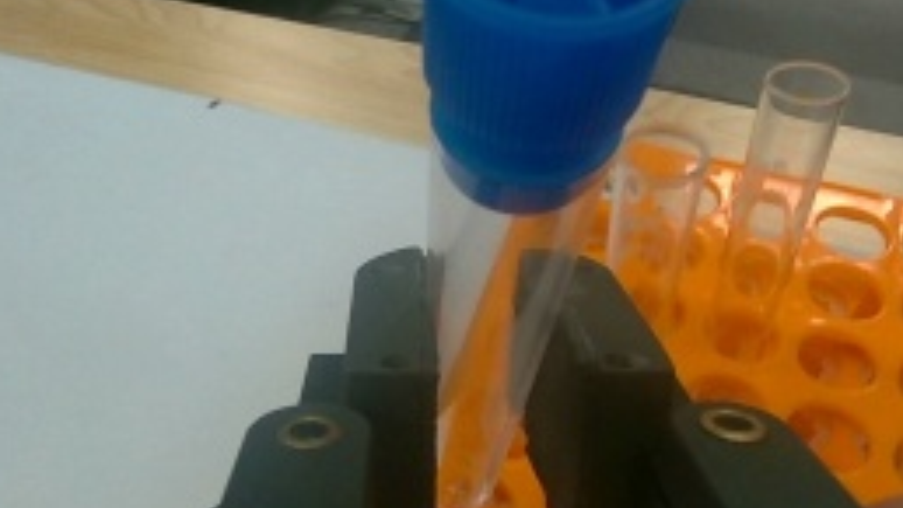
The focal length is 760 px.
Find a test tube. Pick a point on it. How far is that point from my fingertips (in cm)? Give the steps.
Where the fingertips would meet: pixel (482, 366), depth: about 11.2 cm
Test tube: pixel (806, 89), depth: about 14.5 cm
Ahead = object depth - fingertip depth = 14.5 - 11.2 = 3.3 cm
Right of the fingertips: about 6.5 cm
Down from the fingertips: about -5.1 cm
Total distance = sqrt(ahead^2 + right^2 + down^2) = sqrt(3.3^2 + 6.5^2 + (-5.1)^2) = 8.9 cm
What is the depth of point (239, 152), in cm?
31.9
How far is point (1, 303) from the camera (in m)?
0.272
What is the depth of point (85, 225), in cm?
29.6
